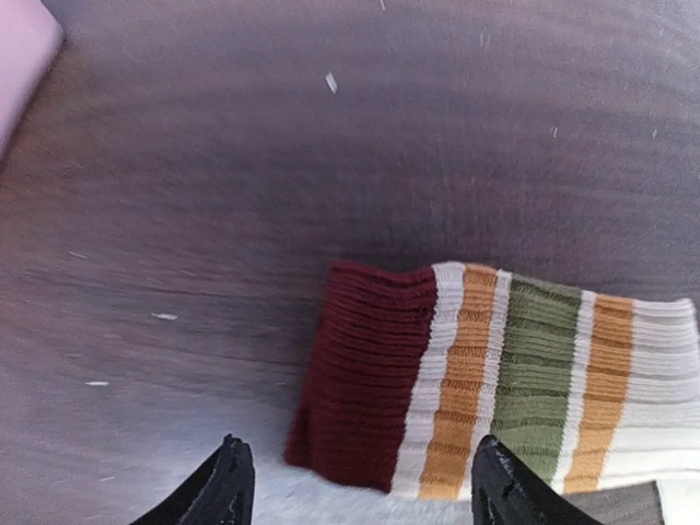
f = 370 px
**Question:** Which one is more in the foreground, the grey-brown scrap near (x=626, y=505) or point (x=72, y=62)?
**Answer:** The grey-brown scrap near (x=626, y=505).

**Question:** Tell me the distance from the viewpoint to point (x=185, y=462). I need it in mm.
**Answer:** Approx. 121 mm.

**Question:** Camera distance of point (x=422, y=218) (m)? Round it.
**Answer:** Approx. 0.13 m.

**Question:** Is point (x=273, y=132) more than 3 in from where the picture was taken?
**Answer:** Yes.

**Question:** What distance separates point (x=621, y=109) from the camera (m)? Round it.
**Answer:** Approx. 0.14 m.

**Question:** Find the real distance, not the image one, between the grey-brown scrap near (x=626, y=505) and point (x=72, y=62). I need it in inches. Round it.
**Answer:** Approx. 14 in.

